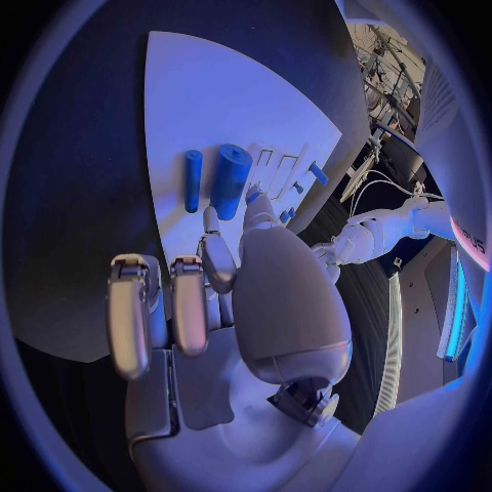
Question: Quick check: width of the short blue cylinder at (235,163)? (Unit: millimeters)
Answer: about 27 millimeters

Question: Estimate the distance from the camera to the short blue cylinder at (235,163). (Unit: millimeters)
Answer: about 106 millimeters

